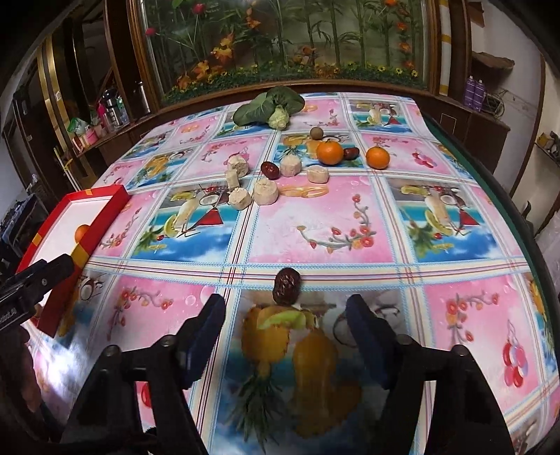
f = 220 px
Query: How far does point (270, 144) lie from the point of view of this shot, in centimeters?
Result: It's roughly 33.1 cm from the lens.
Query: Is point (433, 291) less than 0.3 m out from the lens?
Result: Yes
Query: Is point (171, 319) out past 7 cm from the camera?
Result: Yes
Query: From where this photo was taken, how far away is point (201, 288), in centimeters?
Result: It's about 16.6 cm away.
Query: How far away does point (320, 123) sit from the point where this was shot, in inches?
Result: The depth is 15.0 in.
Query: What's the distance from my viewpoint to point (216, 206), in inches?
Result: About 9.2 in from the camera.
